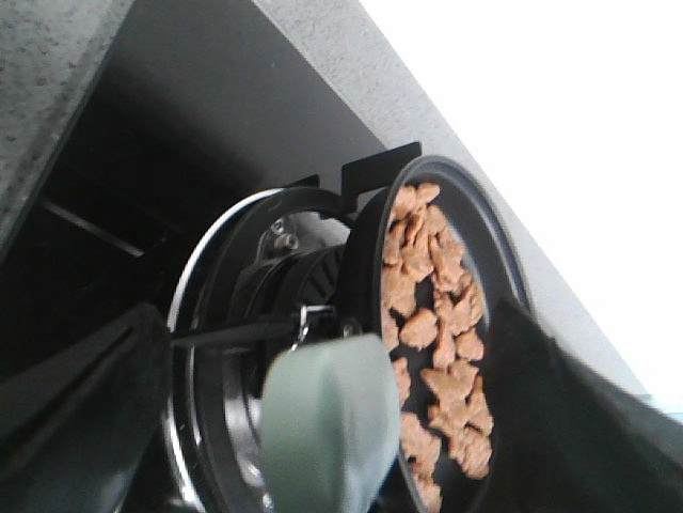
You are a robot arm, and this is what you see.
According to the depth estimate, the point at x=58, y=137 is 7.4 in from the camera.
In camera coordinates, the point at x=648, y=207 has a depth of 22.0 in.
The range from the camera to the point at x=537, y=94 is 17.7 in.
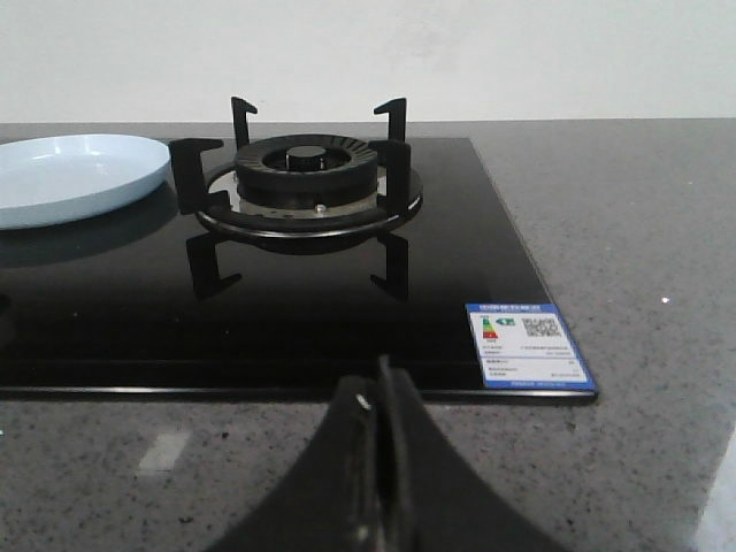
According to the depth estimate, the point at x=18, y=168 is 19.6 in from the camera.
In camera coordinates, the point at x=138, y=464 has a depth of 8.4 in.
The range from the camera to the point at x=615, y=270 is 13.6 in.
